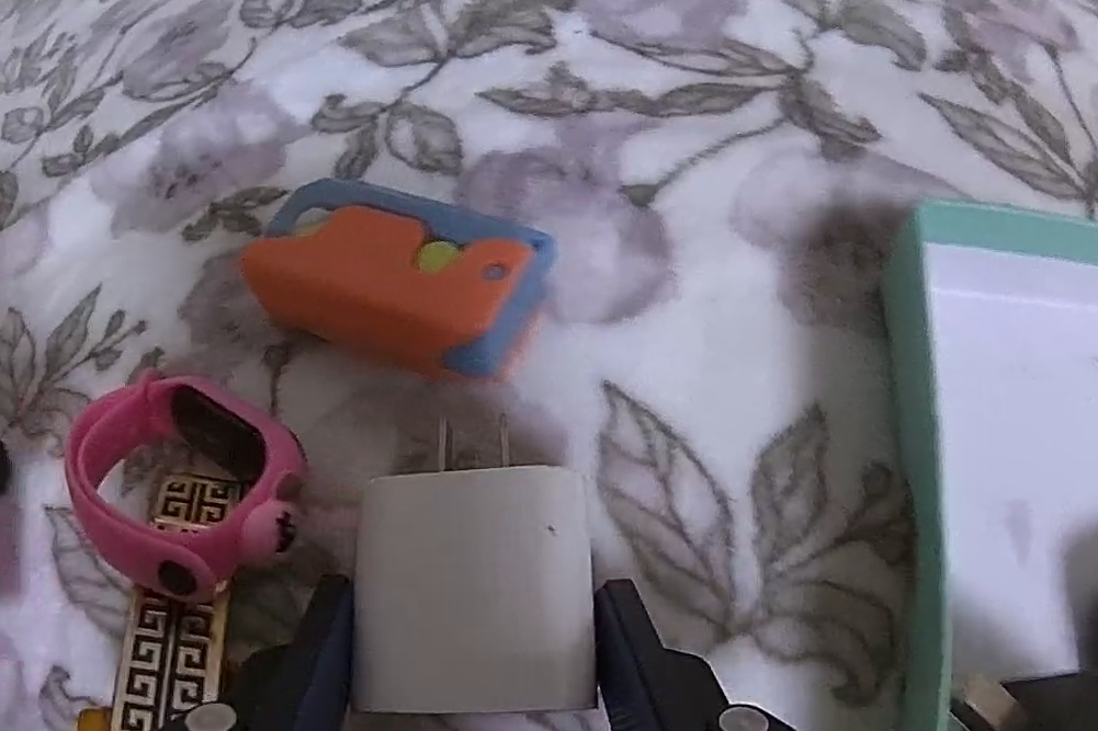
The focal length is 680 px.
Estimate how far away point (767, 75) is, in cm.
17.2
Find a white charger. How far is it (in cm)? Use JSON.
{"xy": [471, 575], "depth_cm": 10.9}
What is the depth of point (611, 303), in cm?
15.4
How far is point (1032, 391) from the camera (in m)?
0.119
